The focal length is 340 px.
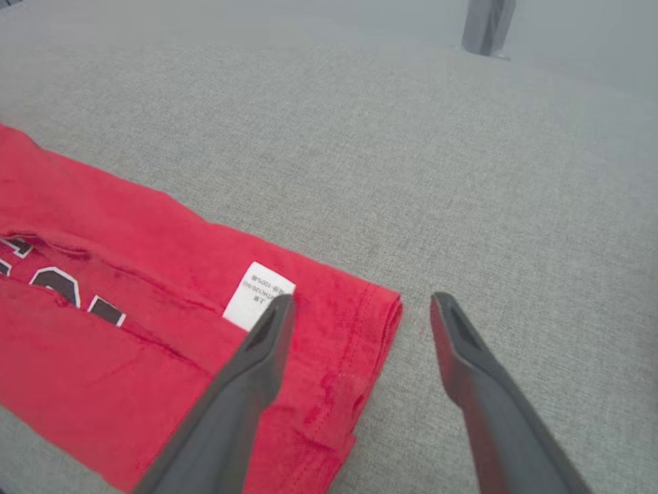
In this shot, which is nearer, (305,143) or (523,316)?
(523,316)

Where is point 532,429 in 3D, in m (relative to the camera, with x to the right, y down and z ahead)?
(0.038, 0.035, 0.060)

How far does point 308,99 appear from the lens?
28.7 centimetres

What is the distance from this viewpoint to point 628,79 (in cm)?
48.3

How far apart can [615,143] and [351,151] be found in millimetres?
205

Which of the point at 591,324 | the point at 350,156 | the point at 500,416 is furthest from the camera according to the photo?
the point at 350,156

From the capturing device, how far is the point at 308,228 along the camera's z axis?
210mm

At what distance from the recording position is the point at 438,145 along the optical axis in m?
0.244

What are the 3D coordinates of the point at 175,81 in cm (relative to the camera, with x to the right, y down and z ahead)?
(-14.2, -15.3, 31.8)

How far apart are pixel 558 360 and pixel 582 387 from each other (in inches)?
0.60

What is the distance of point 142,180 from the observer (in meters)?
0.247

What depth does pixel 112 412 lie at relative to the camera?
163mm

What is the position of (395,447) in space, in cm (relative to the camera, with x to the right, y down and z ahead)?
(3.0, 9.1, 15.0)

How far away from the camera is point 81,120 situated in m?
0.295

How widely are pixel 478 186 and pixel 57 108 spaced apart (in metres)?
0.364

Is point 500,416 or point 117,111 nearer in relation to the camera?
point 500,416

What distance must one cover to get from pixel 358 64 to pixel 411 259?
0.724 ft

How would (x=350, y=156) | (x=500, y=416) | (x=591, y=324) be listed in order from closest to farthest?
(x=500, y=416), (x=591, y=324), (x=350, y=156)

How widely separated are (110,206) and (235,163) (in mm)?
82

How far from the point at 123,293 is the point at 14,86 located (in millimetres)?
321

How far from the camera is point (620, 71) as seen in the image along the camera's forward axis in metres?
0.481

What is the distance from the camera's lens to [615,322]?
6.47 inches

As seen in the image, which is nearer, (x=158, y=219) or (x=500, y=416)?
(x=500, y=416)
